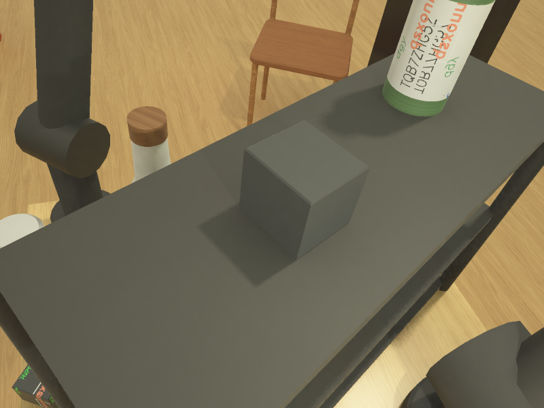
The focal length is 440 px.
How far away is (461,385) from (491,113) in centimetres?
24.2

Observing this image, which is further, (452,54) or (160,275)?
(452,54)

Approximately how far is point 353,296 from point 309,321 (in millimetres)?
31

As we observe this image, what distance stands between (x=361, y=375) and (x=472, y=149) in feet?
1.016

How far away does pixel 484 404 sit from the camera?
0.372m

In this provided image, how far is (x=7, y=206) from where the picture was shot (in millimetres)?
1775

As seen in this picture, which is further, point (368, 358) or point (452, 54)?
point (368, 358)

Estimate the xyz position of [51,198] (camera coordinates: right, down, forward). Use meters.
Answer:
(-0.924, -0.024, 1.830)

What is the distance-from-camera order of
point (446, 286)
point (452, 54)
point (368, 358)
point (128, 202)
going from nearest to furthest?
point (128, 202) → point (452, 54) → point (368, 358) → point (446, 286)

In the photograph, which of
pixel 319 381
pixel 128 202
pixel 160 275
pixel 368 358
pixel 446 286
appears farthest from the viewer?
pixel 446 286

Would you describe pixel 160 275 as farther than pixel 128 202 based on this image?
No

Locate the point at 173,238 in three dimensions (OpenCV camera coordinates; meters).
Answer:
(-0.057, 0.020, 0.252)

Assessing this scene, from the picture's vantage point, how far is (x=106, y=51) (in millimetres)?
2650

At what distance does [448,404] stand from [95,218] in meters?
0.356

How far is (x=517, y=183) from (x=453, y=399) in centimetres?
23.6

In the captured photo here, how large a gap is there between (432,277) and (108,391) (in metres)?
0.339

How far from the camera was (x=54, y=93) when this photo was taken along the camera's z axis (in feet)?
1.514

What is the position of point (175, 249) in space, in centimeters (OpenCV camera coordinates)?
(-5.4, 2.6, 24.7)

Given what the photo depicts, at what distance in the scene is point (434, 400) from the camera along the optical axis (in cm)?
48.5

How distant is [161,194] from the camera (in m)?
0.274

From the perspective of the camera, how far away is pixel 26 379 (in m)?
0.449

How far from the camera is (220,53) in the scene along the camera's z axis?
2.789 m

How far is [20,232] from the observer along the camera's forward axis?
1.489 ft
